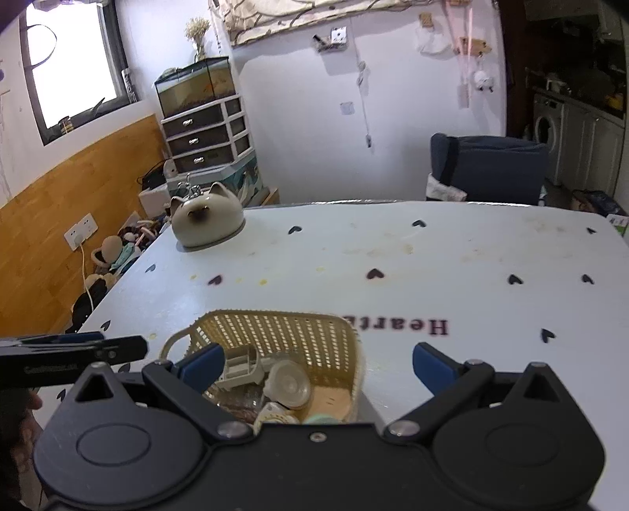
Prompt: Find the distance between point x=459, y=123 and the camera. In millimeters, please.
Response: Around 1001 mm.

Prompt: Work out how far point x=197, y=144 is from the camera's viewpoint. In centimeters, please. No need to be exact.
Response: Around 110 cm.

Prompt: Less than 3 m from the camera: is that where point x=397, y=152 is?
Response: Yes.

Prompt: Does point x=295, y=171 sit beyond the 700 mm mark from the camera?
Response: Yes.

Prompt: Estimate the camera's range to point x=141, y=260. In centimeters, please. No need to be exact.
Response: Around 65 cm.

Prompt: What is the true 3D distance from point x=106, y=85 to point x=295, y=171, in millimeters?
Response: Around 1204 mm.

